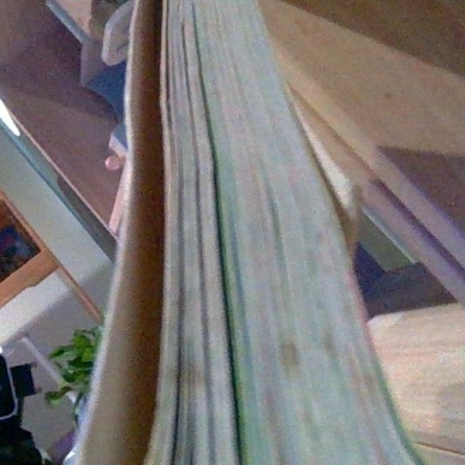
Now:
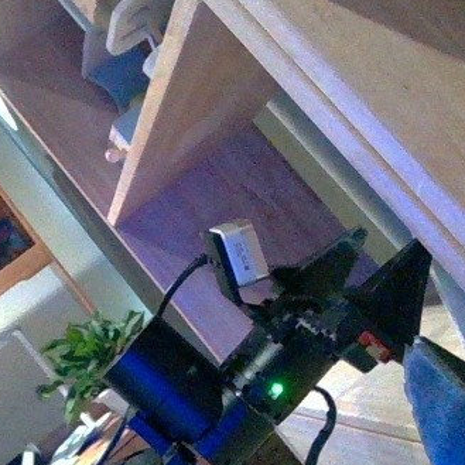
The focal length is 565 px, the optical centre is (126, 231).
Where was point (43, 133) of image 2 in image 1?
[43, 142]
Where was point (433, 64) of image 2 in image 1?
[414, 72]
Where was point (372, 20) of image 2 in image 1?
[353, 30]
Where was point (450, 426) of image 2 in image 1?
on the gripper
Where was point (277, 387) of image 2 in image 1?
moved
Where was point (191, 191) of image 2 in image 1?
hidden
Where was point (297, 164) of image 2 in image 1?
hidden
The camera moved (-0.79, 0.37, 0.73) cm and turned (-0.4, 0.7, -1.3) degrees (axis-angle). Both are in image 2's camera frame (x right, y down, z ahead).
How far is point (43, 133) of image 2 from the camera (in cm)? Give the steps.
Same point in image 1: (43, 142)
Lens distortion: small
Without the rotation = (43, 142) rotated by (0.4, -0.7, 1.3) degrees = (38, 136)
Disparity in x = 38 - 43 = -5 px, too small to triangulate
Depth by eye ≈ 91.9 cm
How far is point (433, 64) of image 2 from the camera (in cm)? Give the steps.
Same point in image 1: (414, 72)
Lens distortion: small
Without the rotation = (414, 72) rotated by (0.4, -0.7, 1.3) degrees = (409, 75)
Disparity in x = 409 - 433 = -24 px
Pixels from centre = 409 - 126 = 283 px
Depth = (focal length × move right - pixels from centre × move ahead) / disparity = (565 × (-0.79) - 283 × 0.73) / (-24) = (-446.35 - 206.59) / (-24) = -652.94 / (-24) = 27.2 cm
